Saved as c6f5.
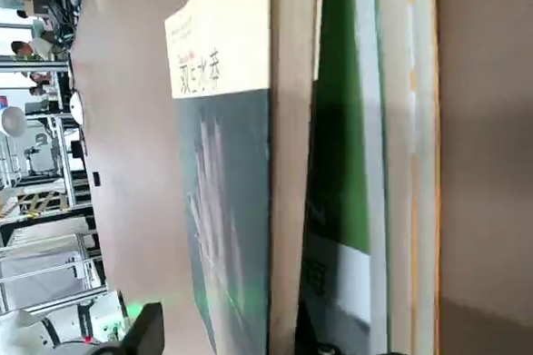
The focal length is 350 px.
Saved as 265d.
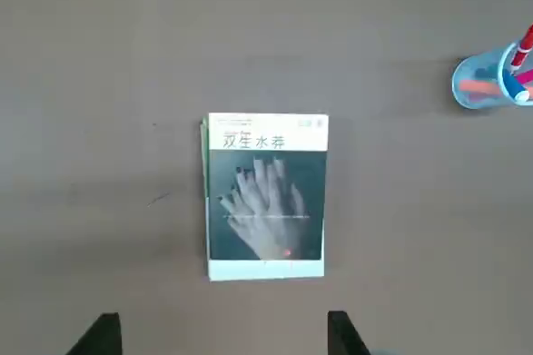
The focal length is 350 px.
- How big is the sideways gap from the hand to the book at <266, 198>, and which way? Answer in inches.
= 1.4 right
